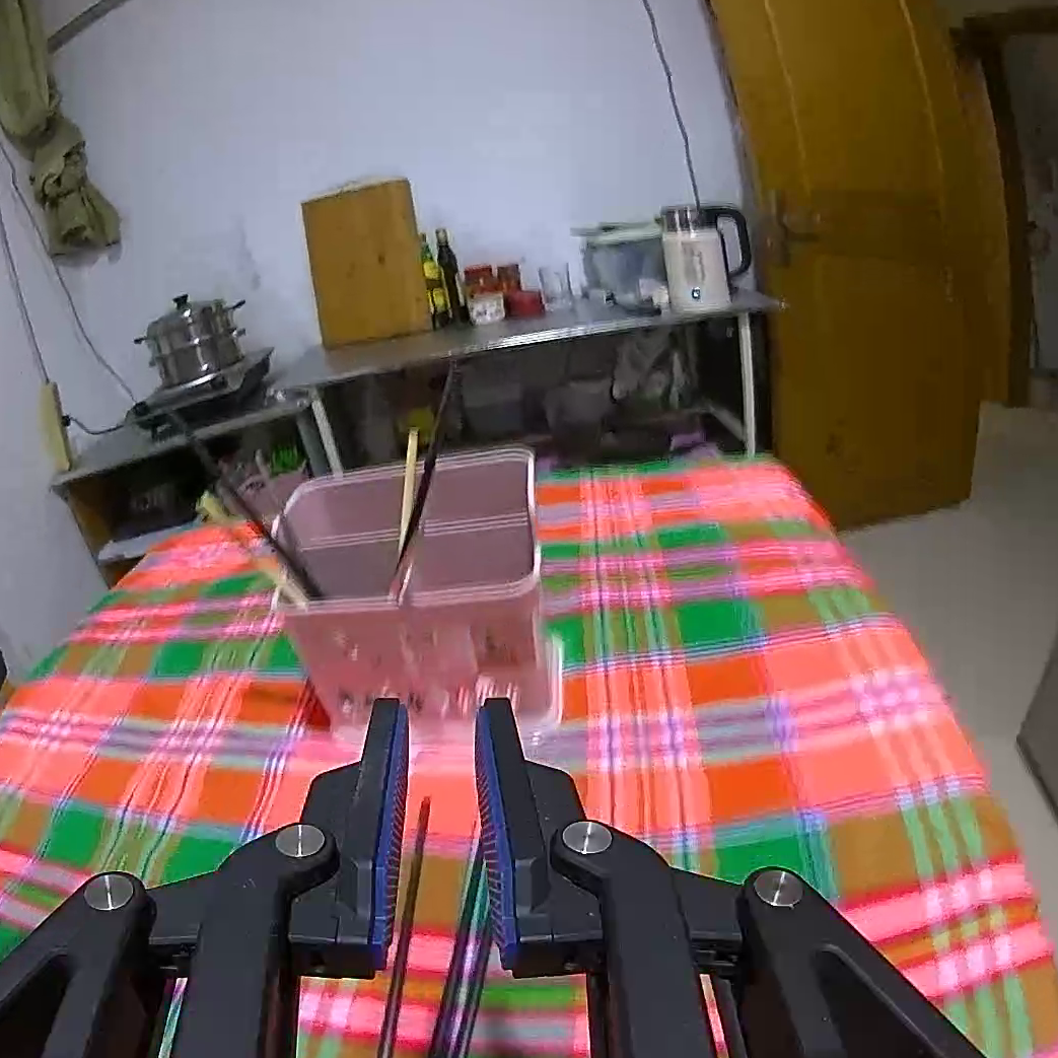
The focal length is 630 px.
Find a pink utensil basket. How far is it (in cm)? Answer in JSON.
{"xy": [466, 639], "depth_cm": 32.5}
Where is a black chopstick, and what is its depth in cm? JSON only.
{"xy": [392, 1024], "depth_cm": 21.9}
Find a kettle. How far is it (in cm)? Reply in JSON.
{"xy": [702, 272], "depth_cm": 117.5}
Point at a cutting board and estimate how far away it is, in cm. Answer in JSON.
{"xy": [364, 244], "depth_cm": 154.8}
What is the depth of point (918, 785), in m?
0.232
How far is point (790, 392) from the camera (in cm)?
138.7
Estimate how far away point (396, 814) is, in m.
0.087
